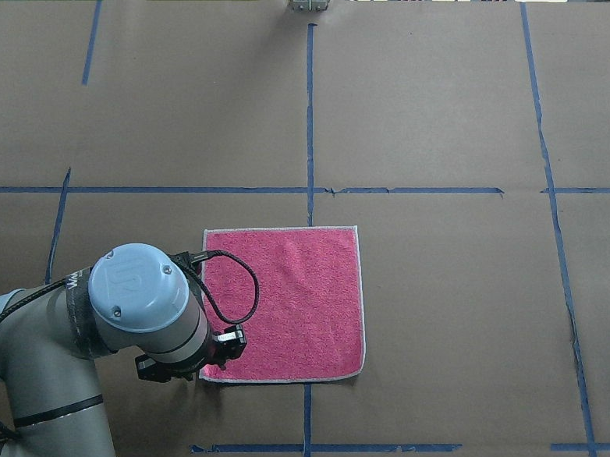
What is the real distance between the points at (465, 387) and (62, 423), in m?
0.539
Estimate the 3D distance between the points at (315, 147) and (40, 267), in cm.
48.0
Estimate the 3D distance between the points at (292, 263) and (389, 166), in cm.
23.9
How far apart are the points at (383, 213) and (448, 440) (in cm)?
35.9
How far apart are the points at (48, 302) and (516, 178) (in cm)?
72.9
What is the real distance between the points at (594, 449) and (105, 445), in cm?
64.2
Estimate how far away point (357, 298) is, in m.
0.831
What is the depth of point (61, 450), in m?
0.459
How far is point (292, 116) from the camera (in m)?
0.947
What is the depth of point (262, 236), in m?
0.864
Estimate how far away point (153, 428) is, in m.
0.762
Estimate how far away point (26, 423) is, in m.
0.464
